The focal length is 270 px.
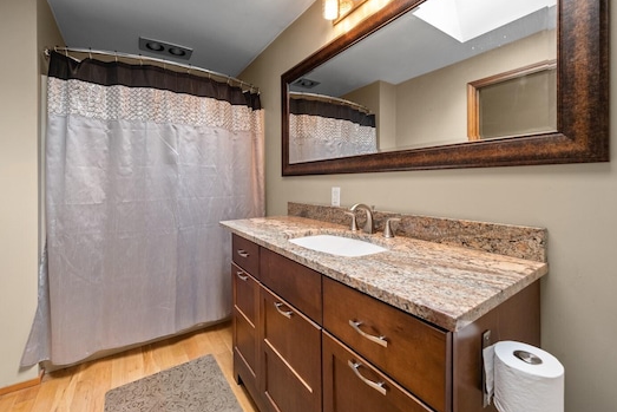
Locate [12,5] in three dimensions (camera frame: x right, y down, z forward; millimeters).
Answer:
(-1569, -1059, 1352)

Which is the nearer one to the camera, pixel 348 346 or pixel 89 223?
pixel 348 346

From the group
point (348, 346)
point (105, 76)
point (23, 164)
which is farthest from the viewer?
point (105, 76)

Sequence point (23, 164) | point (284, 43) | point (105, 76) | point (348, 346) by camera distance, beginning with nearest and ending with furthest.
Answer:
point (348, 346) → point (23, 164) → point (105, 76) → point (284, 43)

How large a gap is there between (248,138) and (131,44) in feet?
3.82

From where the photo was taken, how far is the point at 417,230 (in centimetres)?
119

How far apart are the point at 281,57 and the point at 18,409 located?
2.60 metres

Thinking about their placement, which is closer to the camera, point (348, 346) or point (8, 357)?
point (348, 346)

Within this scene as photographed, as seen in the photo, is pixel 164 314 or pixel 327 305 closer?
pixel 327 305

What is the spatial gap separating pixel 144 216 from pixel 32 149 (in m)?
0.67

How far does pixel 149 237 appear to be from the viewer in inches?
70.7

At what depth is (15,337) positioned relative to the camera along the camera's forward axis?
1.40 metres

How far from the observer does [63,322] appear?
59.8 inches

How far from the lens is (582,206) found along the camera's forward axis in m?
0.81

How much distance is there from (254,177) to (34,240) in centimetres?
142

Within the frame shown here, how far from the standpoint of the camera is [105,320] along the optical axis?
1.67 m

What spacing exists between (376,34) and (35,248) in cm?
214

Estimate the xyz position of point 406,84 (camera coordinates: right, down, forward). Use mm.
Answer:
(437, -552, 1277)

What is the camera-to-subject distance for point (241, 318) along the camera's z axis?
1.47m

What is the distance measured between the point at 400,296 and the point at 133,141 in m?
1.85

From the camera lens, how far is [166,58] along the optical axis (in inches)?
90.5

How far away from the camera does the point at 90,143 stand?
1585 millimetres

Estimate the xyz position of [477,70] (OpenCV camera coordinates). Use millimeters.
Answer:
(604, -491, 1034)
